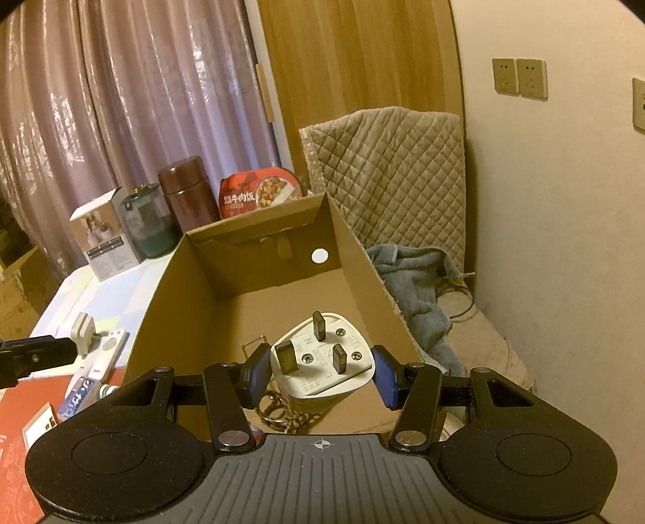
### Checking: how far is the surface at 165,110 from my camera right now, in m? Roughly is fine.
1.19 meters

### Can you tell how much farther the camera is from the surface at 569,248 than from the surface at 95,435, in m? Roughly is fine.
0.43 meters

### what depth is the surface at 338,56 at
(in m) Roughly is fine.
0.57 meters

